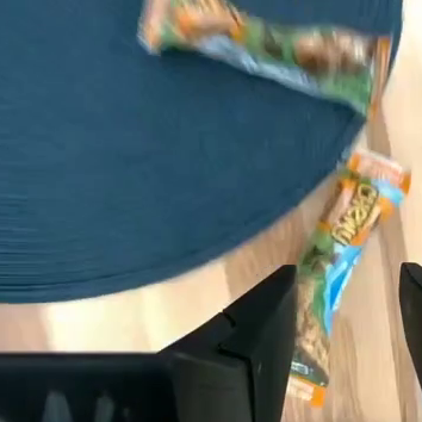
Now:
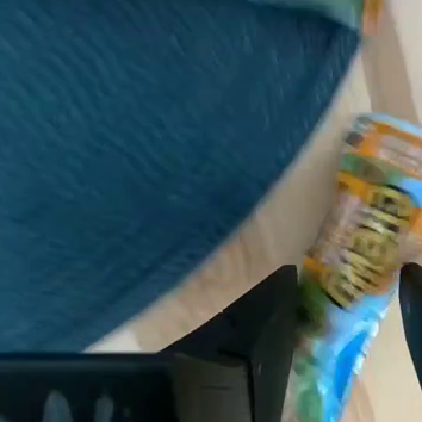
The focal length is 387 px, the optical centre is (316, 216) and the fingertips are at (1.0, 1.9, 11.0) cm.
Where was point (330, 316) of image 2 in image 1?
[336, 248]
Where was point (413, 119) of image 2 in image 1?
[386, 153]
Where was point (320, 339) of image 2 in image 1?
[330, 262]
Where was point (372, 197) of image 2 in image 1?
[359, 189]
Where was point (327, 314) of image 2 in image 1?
[334, 247]
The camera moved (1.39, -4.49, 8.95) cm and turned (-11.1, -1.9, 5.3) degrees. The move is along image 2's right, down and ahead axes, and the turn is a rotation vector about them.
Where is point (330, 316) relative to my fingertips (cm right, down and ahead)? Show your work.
Same point in image 1: (336, 248)
Lens distortion: small
With the camera's turn undone = (336, 248) rotated by (11.1, 1.9, -5.3) degrees = (348, 170)
Parallax in y = 170 - 316 = -146 px
Pixels from centre = 170 - 216 = -46 px
Depth = (focal length * move down - pixels from centre * move ahead) / parallax = (387 * (-4.49) - (-46) * 8.95) / (-146) = (-1737.63 - (-411.7)) / (-146) = -1325.93 / (-146) = 9.1 cm
Right of the camera = (x - centre x) * depth / focal length = (330 - 316) * 9.1 / 387 = 0.3 cm
Down from the camera = (y - centre y) * depth / focal length = (316 - 216) * 9.1 / 387 = 2.4 cm
From the fingertips = (right, down, depth) - fingertips = (0.3, 2.4, 9.1) - (1.0, 1.9, 11.0) = (-0.7, 0.5, -1.9) cm
Is that point where the fingertips would close? yes
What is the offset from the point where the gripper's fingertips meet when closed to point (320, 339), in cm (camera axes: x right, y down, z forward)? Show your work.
Same point in image 1: (330, 262)
Lens distortion: small
With the camera's turn undone = (330, 262) rotated by (11.1, 1.9, -5.3) degrees = (344, 185)
Parallax in y = 185 - 339 = -154 px
Pixels from centre = 185 - 216 = -31 px
Depth = (focal length * move down - pixels from centre * move ahead) / parallax = (387 * (-4.49) - (-31) * 8.95) / (-154) = (-1737.63 - (-277.45)) / (-154) = -1460.18 / (-154) = 9.5 cm
Right of the camera = (x - centre x) * depth / focal length = (320 - 316) * 9.5 / 387 = 0.1 cm
Down from the camera = (y - centre y) * depth / focal length = (339 - 216) * 9.5 / 387 = 3.0 cm
From the fingertips = (right, down, depth) - fingertips = (0.1, 3.0, 9.5) - (1.0, 1.9, 11.0) = (-0.9, 1.1, -1.5) cm
Is that point where the fingertips would close? yes
